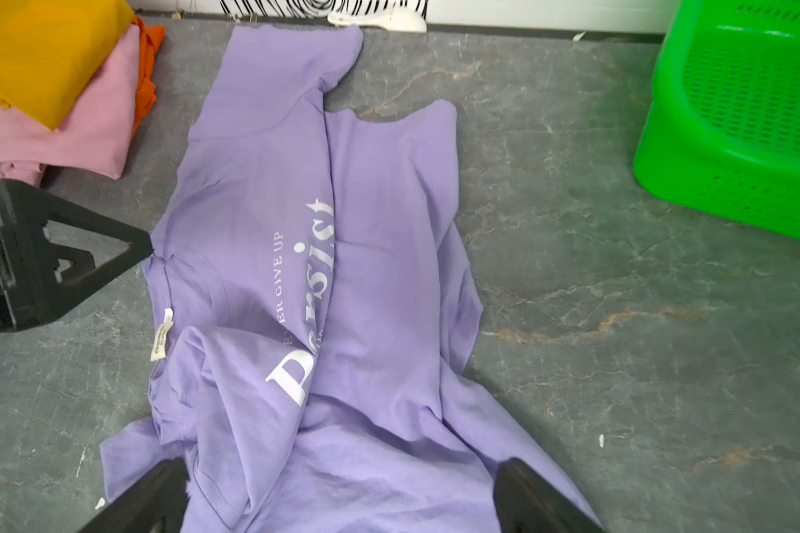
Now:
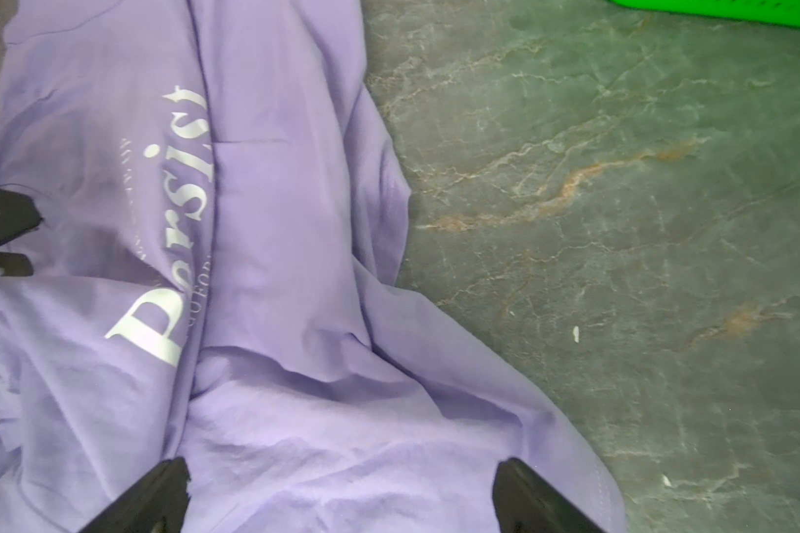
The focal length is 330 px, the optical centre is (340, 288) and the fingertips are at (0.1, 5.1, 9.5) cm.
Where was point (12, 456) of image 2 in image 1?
[162, 448]
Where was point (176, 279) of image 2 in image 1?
[310, 345]
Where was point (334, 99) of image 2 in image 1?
[434, 232]
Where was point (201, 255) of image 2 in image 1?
[319, 325]
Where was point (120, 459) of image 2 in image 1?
[260, 468]
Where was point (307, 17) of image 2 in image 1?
[419, 169]
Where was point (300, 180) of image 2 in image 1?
[402, 286]
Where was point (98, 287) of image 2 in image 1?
[259, 341]
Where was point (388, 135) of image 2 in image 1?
[468, 260]
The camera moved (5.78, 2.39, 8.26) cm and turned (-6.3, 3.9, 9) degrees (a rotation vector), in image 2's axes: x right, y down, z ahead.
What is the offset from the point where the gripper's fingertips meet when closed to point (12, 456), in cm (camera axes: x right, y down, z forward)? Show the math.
Match in image 1: (162, 448)
Lens distortion: small
With the camera's turn undone = (162, 448) rotated by (6.3, -3.9, -9) degrees = (166, 437)
Shift in x = 166 − 12 = 154 px
Pixels from centre = 166 − 340 = -174 px
Depth = (focal length × move right − pixels from centre × move ahead) ÷ shift = (330 × 5.78 − (-174) × 8.26) ÷ 154 = (1907.4 − (-1437.24)) ÷ 154 = 3344.64 ÷ 154 = 21.7 cm
Right of the camera ≈ -21.7 cm
Down from the camera ≈ 10.4 cm
Offset = (right, down, depth) − fingertips = (-21.7, 10.4, 21.7) − (0.1, 5.1, 9.5) = (-21.8, 5.3, 12.2) cm
Would the fingertips close on that exact spot? no
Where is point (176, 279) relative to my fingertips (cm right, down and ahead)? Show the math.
Match in image 1: (310, 345)
Lens distortion: small
With the camera's turn undone = (310, 345) rotated by (6.3, -3.9, -9) degrees = (294, 314)
Shift in x = 294 − 176 = 118 px
Pixels from centre = 294 − 340 = -46 px
Depth = (focal length × move right − pixels from centre × move ahead) ÷ shift = (330 × 5.78 − (-46) × 8.26) ÷ 118 = (1907.4 − (-379.96)) ÷ 118 = 2287.36 ÷ 118 = 19.4 cm
Right of the camera = (x − centre x) × depth ÷ focal length = (176 − 340) × 19.4 ÷ 330 = -9.6 cm
Down from the camera = (y − centre y) × depth ÷ focal length = (279 − 288) × 19.4 ÷ 330 = -0.5 cm
Offset = (right, down, depth) − fingertips = (-9.6, -0.5, 19.4) − (0.1, 5.1, 9.5) = (-9.7, -5.6, 9.9) cm
Would the fingertips close on that exact spot? no
